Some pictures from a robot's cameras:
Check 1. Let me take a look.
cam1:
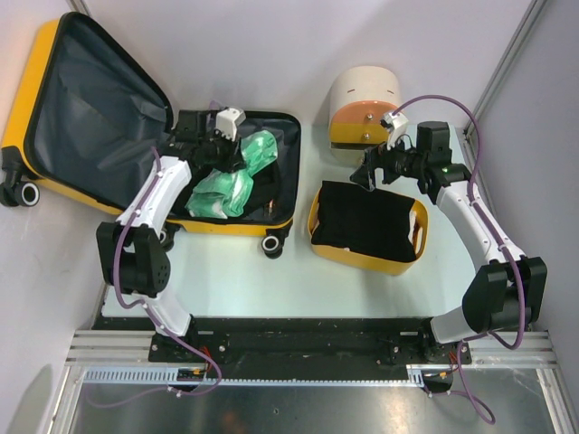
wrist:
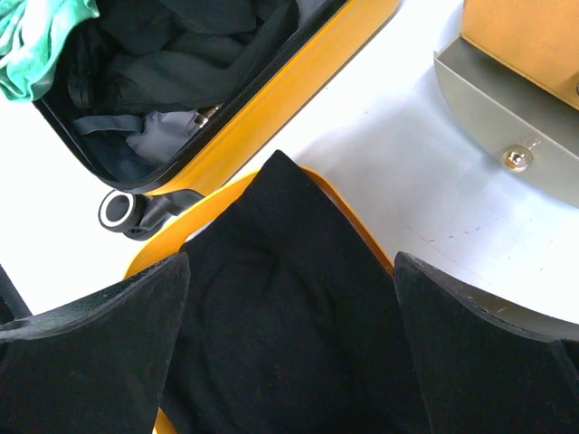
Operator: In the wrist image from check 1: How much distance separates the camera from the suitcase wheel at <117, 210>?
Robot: Roughly 39.8 cm
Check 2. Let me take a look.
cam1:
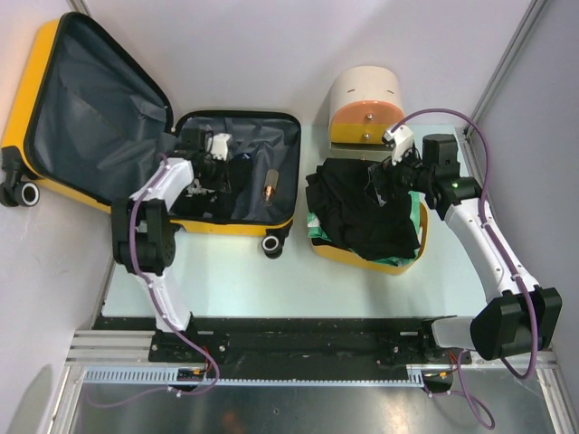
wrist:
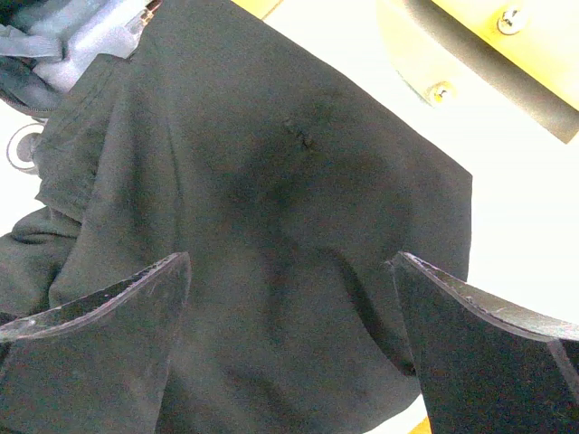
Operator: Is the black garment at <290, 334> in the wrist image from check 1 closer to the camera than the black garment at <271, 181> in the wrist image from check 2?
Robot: No
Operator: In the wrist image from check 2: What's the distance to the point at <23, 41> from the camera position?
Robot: Roughly 35.6 cm
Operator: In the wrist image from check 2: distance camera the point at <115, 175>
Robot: Roughly 17.9 cm
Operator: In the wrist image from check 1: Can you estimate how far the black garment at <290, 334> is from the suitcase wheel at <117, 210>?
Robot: Roughly 26.1 cm
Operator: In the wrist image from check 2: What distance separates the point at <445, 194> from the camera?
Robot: Roughly 18.5 cm
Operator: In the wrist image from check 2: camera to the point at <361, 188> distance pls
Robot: Roughly 17.8 cm
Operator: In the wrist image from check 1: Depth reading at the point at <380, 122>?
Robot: Roughly 40.0 cm
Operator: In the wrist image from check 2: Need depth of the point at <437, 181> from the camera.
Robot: Roughly 18.3 cm
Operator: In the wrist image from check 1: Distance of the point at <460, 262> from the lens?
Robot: Roughly 34.6 cm
